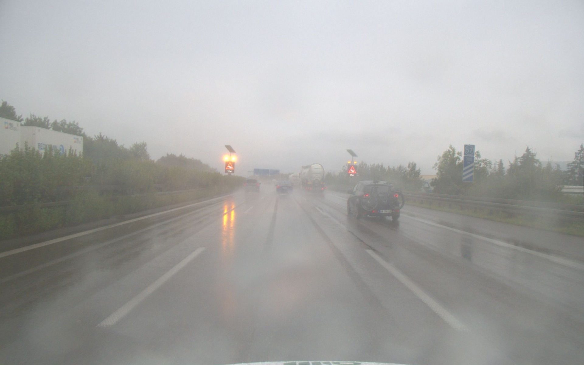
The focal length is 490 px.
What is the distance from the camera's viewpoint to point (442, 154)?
3055cm

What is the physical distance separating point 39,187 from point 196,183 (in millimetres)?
24328

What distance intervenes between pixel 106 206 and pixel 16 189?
607 centimetres

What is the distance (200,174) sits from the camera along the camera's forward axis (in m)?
39.6

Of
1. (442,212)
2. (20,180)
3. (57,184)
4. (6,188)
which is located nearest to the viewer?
(6,188)

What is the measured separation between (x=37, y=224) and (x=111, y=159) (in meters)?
8.43

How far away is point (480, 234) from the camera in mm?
29740

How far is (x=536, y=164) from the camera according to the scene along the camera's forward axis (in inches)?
1149

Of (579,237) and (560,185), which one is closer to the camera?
(579,237)

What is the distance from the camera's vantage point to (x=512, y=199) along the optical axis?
30.2 m

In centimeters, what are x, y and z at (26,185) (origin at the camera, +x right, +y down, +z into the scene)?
(-714, 14, 1300)

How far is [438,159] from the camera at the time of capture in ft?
100

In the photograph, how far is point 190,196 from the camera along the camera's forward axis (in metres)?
33.2

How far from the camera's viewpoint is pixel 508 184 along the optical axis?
103 feet

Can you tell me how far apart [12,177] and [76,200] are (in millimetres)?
3514

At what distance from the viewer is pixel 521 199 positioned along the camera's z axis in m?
28.9

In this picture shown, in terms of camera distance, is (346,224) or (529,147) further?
(529,147)

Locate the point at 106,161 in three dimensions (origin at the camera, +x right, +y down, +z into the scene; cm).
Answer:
(-792, -72, 2047)

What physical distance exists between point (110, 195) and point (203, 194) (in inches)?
760

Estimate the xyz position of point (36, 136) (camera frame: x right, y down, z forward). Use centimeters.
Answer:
(-1700, -269, 3201)

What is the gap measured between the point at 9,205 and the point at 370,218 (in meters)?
12.3

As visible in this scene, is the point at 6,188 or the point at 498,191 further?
the point at 498,191

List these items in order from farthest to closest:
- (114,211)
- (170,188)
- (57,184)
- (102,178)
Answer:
(170,188) > (102,178) > (114,211) > (57,184)
